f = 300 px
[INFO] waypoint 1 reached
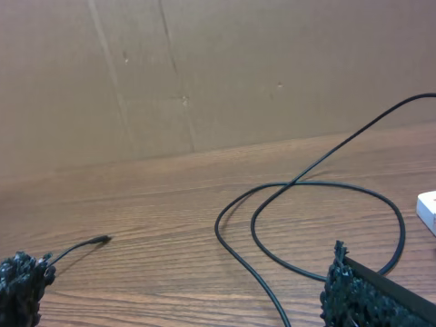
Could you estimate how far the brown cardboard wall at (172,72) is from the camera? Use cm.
59
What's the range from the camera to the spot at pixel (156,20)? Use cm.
55
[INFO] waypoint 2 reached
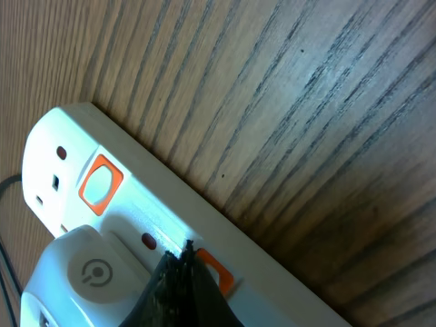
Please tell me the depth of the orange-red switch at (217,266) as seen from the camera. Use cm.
10
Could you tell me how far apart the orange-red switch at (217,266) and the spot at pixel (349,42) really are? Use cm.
8
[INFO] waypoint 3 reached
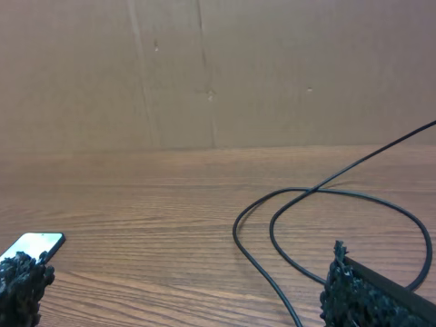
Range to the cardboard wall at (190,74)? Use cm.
60
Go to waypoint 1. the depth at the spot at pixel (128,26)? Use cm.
56
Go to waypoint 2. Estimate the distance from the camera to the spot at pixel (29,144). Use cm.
13
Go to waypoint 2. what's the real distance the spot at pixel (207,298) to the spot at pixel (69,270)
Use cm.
5
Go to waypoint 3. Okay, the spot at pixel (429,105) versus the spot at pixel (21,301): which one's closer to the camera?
spot at pixel (21,301)
